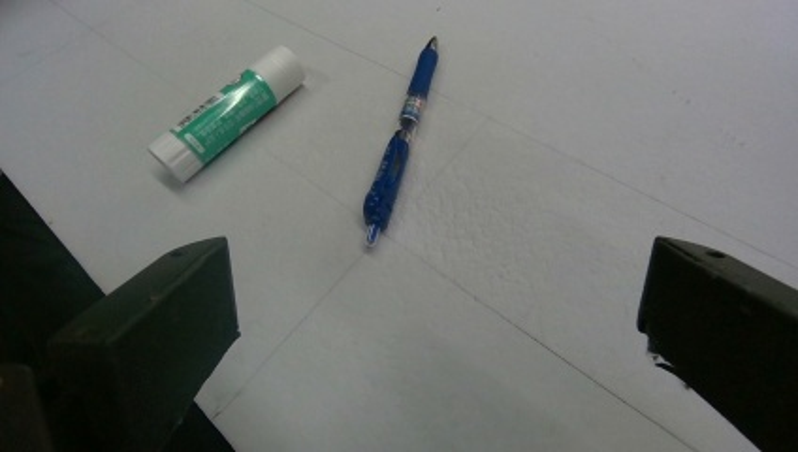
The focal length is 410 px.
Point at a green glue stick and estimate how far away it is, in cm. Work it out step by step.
Position in the image: (221, 119)
Edge pixels: (165, 165), (296, 60)
Size in pixels = sqrt((296 - 165)^2 + (165 - 60)^2) = 168 px
Real size ≈ 9.5 cm
Depth = focal length * real size / size in pixels = 410 * 9.5 / 168 = 23.2 cm
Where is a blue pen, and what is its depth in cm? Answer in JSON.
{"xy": [377, 204], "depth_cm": 19.5}
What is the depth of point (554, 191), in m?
0.205
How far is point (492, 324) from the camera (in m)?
0.175
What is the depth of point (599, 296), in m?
0.177
